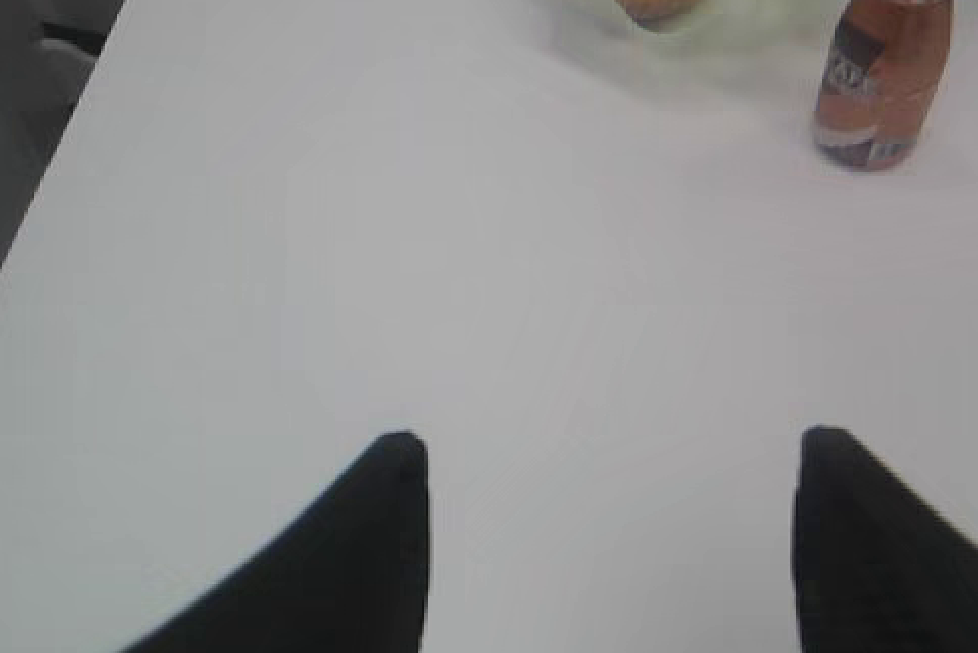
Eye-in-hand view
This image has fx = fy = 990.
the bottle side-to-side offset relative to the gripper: Right: 13 cm.
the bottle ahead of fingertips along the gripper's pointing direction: 37 cm.
